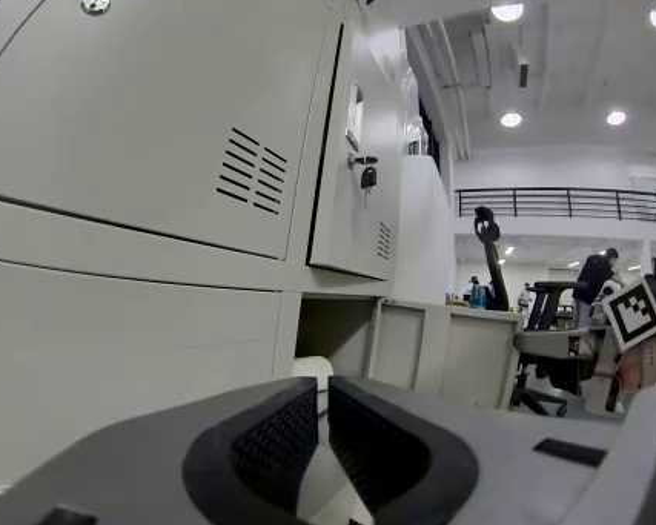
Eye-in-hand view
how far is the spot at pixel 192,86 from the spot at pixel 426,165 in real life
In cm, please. 53.7 cm.
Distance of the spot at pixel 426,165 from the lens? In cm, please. 52.9 cm.
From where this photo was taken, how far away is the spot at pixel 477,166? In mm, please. 5769 mm.
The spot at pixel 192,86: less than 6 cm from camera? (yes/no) No.
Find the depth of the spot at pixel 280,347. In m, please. 0.228 m.
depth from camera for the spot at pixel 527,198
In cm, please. 498.6 cm.
